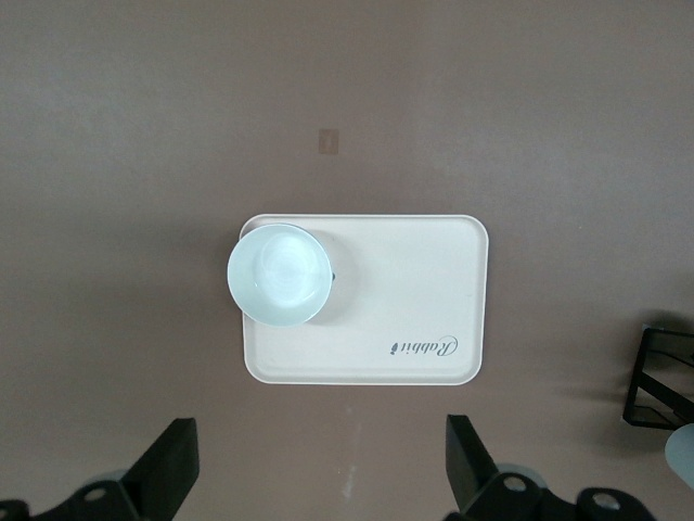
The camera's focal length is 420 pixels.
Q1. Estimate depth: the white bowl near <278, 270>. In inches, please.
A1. 20.3

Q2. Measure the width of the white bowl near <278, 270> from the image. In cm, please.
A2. 11.8

